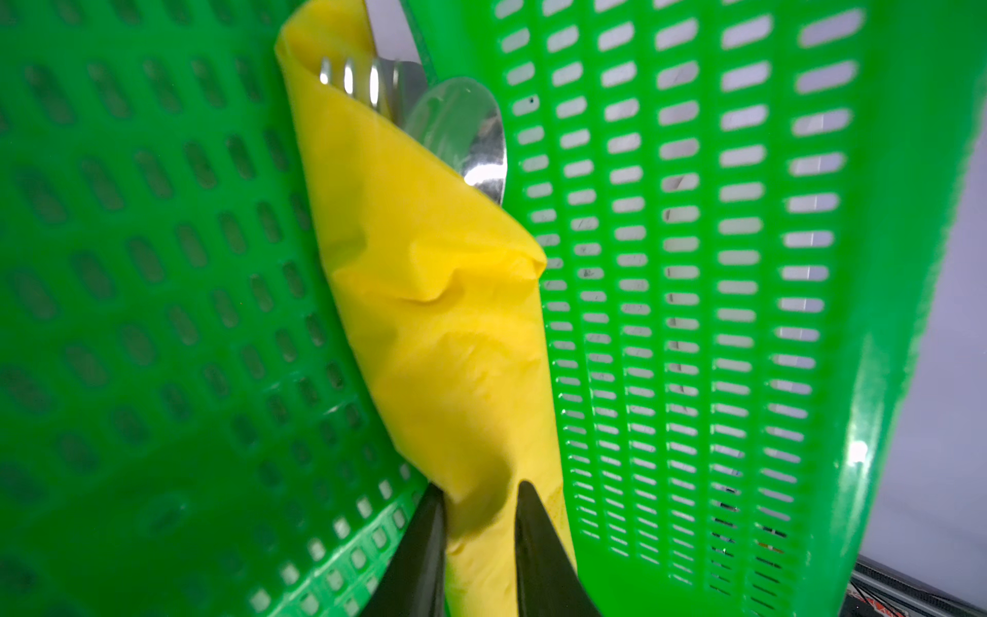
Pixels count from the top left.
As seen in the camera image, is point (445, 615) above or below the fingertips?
Below

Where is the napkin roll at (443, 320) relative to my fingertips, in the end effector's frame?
Left: 0.3 in, up: 2.0 in, forward: 0.2 in

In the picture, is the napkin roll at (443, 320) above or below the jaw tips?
Above

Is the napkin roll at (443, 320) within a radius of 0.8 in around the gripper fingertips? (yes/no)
No

